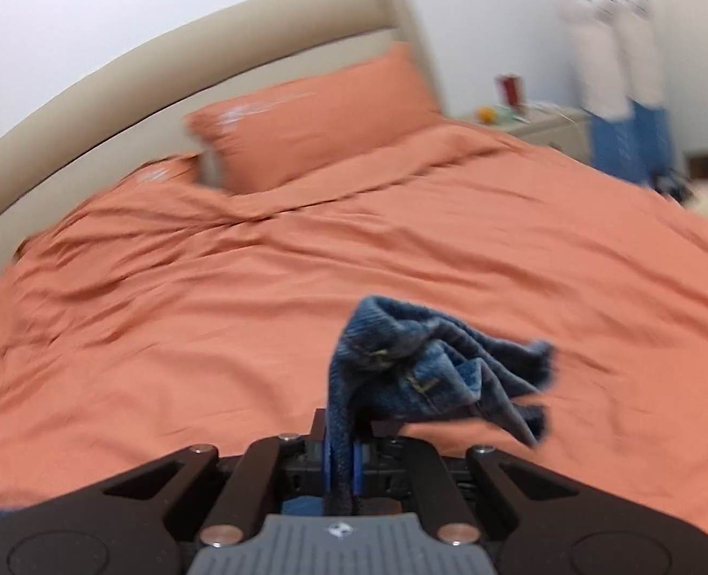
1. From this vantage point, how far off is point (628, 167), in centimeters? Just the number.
123.4
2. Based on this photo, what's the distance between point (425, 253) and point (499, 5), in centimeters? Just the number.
144.5
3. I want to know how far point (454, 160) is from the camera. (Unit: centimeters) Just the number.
83.6
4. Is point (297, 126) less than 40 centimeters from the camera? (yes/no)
No.
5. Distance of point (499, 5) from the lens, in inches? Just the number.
50.4
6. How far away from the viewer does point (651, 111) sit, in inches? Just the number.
47.0
